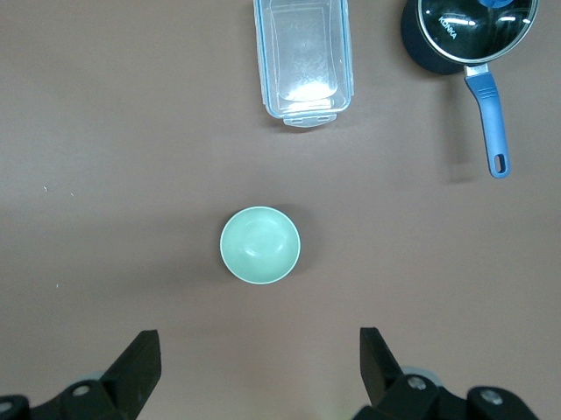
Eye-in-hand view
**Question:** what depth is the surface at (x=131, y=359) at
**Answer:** Roughly 12.3 cm.

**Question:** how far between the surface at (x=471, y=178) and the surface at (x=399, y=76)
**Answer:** Roughly 22.1 cm.

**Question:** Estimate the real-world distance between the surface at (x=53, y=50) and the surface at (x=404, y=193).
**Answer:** Roughly 65.0 cm.

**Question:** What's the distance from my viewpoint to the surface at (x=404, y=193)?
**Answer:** Roughly 60.3 cm.

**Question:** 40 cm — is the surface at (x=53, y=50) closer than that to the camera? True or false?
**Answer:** False.

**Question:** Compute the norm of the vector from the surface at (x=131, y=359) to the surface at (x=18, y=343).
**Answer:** Roughly 71.9 cm.

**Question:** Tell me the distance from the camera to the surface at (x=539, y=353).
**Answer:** Roughly 64.9 cm.

